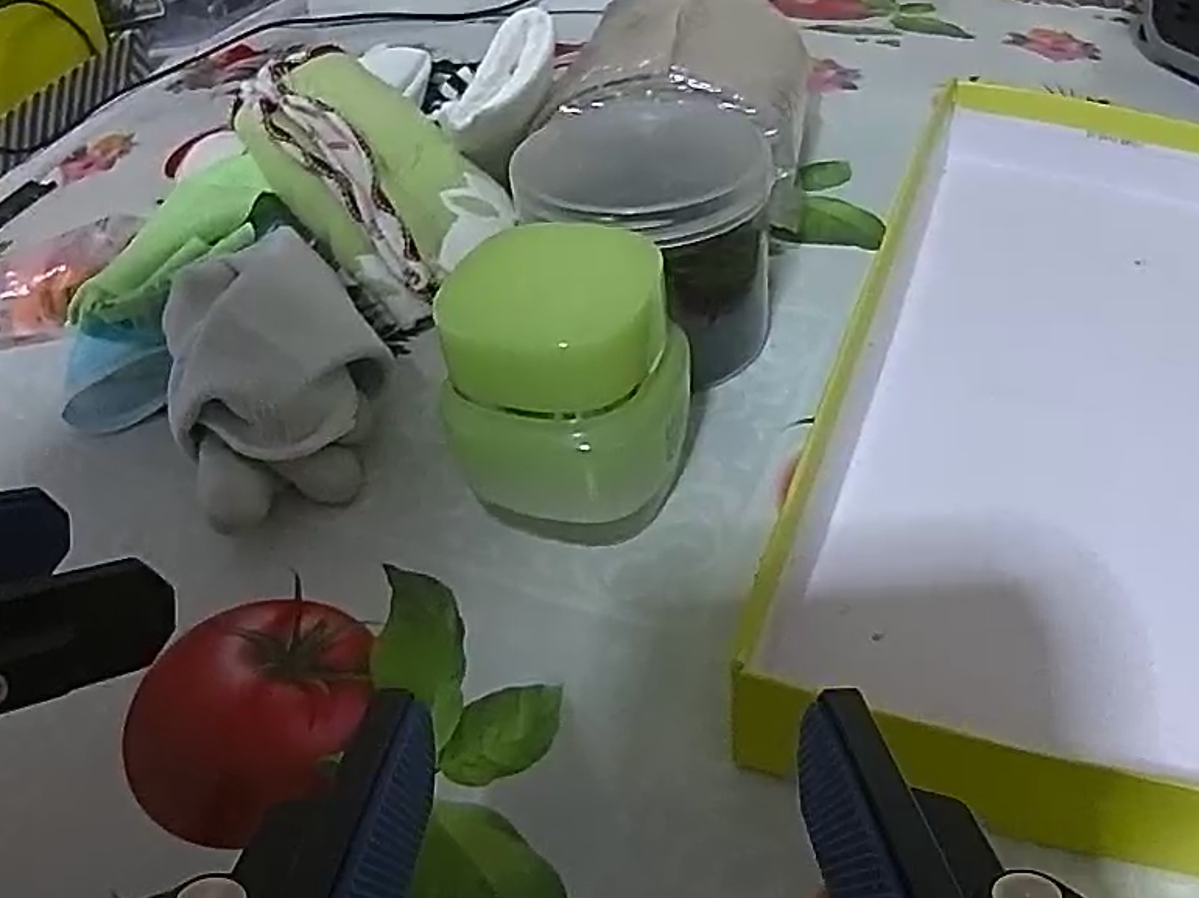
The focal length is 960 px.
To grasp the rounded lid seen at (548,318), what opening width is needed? It's about 4.9 cm across.
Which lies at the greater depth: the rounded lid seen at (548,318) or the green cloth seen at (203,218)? That would be the green cloth.
